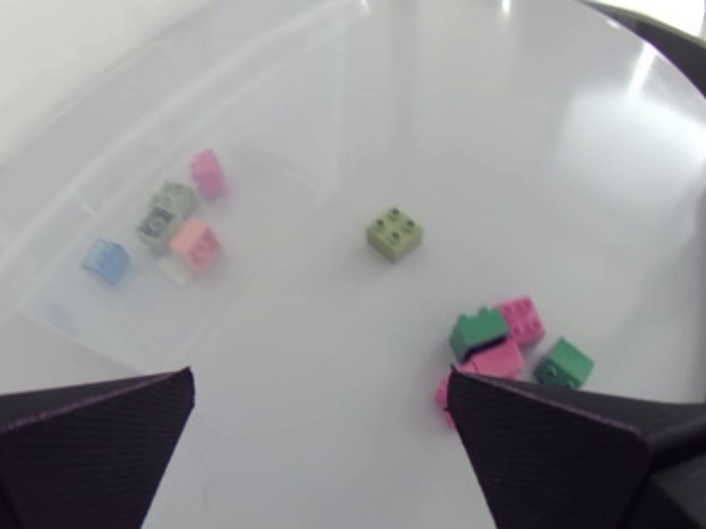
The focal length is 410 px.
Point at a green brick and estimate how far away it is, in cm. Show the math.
Location: (394, 231)
Edge pixels: (377, 217), (410, 250)
Size in pixels = √((410 − 377)² + (250 − 217)²) = 47 px
Real size ≈ 3.5 cm
Distance from the camera = focal length × real size ÷ size in pixels = 410 × 3.5 ÷ 47 = 30.5 cm
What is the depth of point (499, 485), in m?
0.075
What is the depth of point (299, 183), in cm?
31.9
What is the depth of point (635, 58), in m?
0.470
